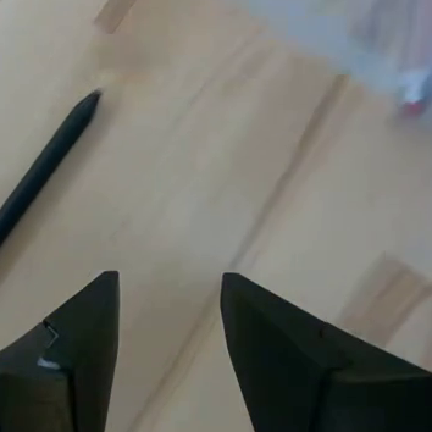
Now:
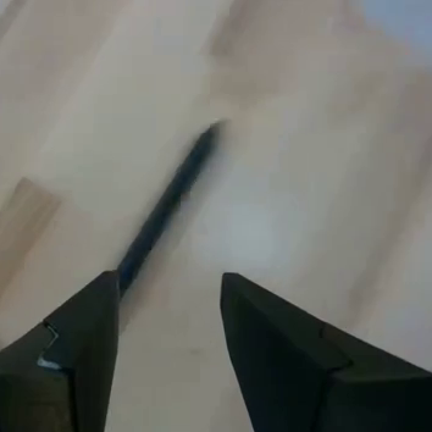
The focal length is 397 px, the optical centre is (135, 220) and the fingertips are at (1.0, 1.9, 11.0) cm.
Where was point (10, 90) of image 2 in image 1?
out of view
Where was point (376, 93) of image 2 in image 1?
[256, 74]
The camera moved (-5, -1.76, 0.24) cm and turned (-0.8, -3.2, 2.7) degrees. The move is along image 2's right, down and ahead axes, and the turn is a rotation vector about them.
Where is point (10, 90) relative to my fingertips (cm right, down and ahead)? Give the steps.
In image 1: out of view, so can't triangulate
Estimated depth ≈ 19.8 cm
Right of the camera = (x - centre x) * depth / focal length = (10 - 135) * 19.8 / 397 = -6.2 cm
Down from the camera = (y - centre y) * depth / focal length = (90 - 220) * 19.8 / 397 = -6.5 cm
From the fingertips = (right, down, depth) - fingertips = (-6.2, -6.5, 19.8) - (1.0, 1.9, 11.0) = (-7.2, -8.4, 8.8) cm
Would the fingertips close on that exact spot? no
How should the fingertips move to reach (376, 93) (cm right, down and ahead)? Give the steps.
In image 1: (256, 74)
Lens distortion: small
Corrected for the turn = (256, 74) rotated by (0.8, 3.2, -2.7) degrees = (274, 59)
Disparity in x = 274 - 376 = -102 px
Pixels from centre = 274 - 135 = 139 px
Depth = (focal length * move right - pixels from centre * move ahead) / disparity = (397 * (-5) - 139 * 0.24) / (-102) = (-1985 - 33.36) / (-102) = -2018.36 / (-102) = 19.8 cm
Right of the camera ≈ 12.2 cm
Down from the camera ≈ -6.4 cm
From the fingertips = (right, down, depth) - fingertips = (12.2, -6.4, 19.8) - (1.0, 1.9, 11.0) = (11.2, -8.3, 8.8) cm
Would the fingertips close on that exact spot? no
